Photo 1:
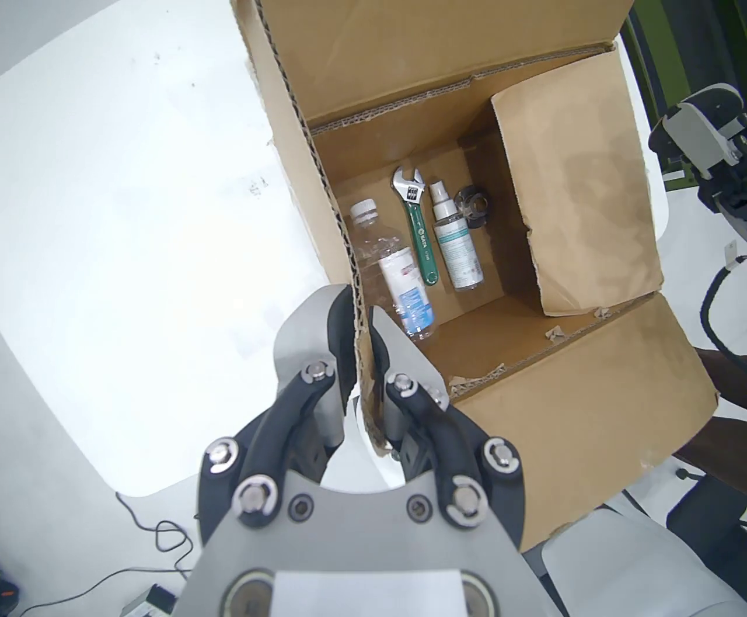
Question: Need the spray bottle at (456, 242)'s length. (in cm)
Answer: 13.4 cm

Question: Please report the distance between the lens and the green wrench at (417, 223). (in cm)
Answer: 33.4 cm

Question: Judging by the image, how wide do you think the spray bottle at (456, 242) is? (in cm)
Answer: 3.9 cm

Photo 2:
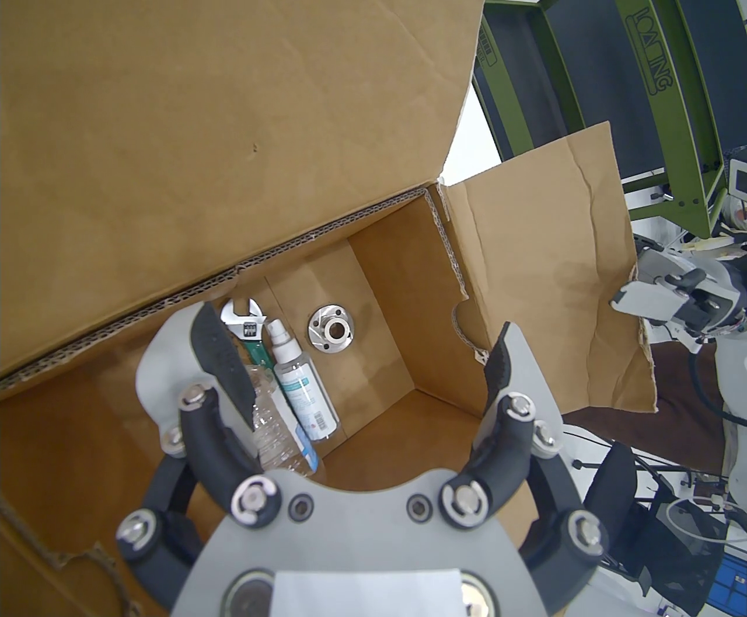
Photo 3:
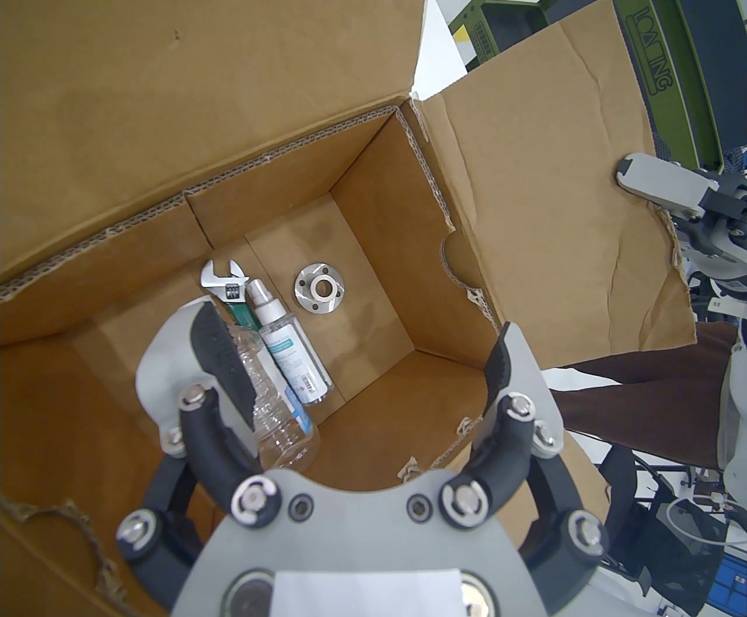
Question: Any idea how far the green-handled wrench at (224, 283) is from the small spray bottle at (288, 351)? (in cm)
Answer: 8.8 cm

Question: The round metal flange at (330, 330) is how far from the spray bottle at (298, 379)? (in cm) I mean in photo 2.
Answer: 6.6 cm

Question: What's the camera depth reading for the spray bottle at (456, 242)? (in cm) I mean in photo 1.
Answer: 33.0 cm

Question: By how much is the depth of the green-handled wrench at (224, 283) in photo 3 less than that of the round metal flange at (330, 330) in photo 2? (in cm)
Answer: 5.6 cm

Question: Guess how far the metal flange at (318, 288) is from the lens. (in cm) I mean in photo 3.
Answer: 30.1 cm

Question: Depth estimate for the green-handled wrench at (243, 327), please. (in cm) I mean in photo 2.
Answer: 27.4 cm

